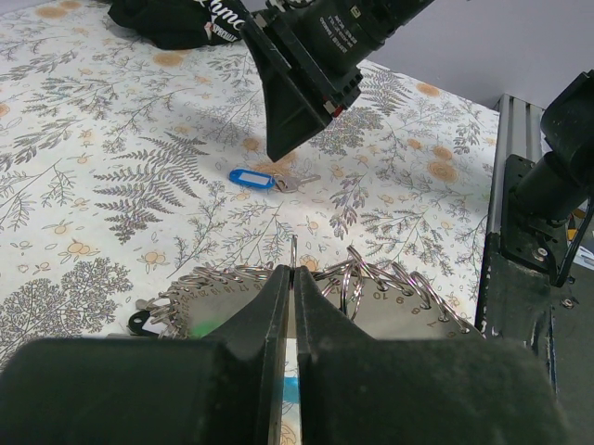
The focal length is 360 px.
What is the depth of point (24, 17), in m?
0.51
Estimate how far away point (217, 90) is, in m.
0.47
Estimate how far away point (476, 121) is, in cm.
55.6
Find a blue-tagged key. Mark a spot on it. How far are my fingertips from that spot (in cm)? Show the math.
Where the fingertips would meet: at (290, 272), depth ~ 14.9 cm
Blue-tagged key: at (242, 176), depth ~ 36.9 cm
Ahead = object depth - fingertip depth = 36.9 - 14.9 = 22.0 cm
Right of the fingertips ~ -5.4 cm
Down from the fingertips ~ -7.0 cm
Total distance = sqrt(ahead**2 + right**2 + down**2) = sqrt(22.0**2 + (-5.4)**2 + (-7.0)**2) = 23.7 cm
